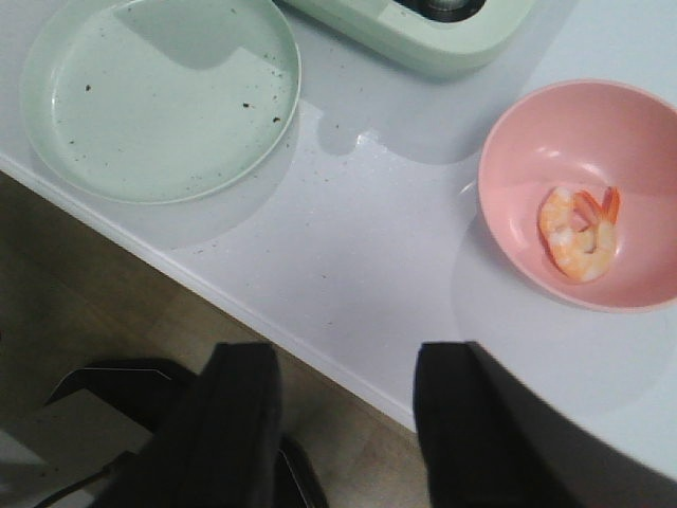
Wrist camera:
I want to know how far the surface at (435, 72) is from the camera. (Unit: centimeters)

33.6

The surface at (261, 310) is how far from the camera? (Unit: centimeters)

32.3

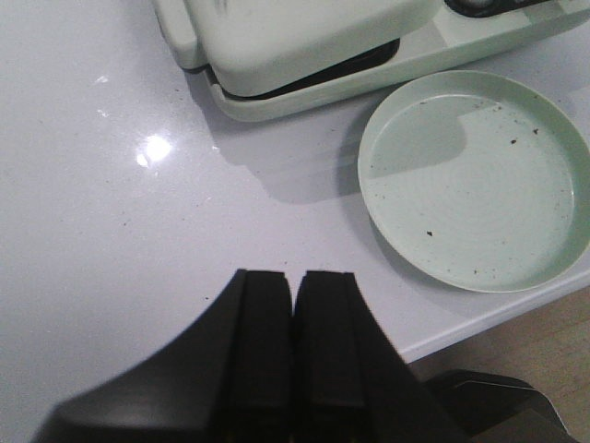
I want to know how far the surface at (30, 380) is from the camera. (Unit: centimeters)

30.6

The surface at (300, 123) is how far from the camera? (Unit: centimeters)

38.3

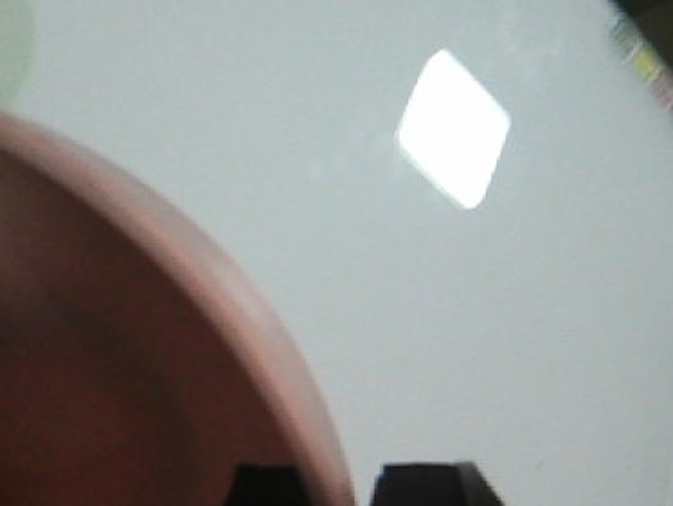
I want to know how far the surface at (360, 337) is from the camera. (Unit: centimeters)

45.0

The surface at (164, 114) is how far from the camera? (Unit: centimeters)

40.9

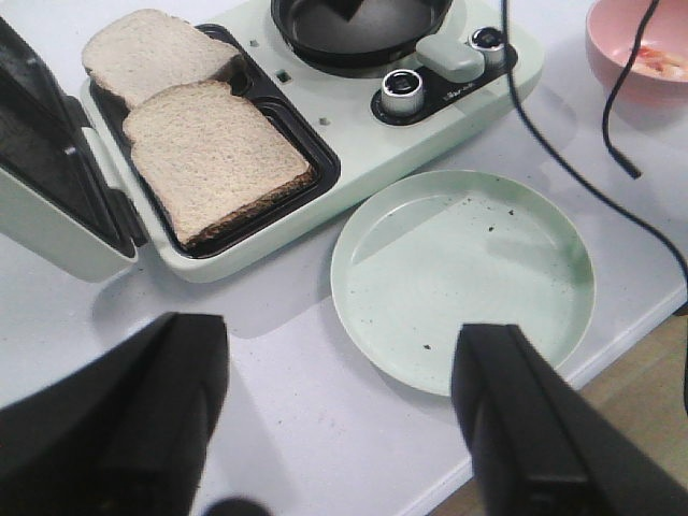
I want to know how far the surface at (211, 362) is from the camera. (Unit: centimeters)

9.8

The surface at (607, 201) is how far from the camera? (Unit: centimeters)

41.7

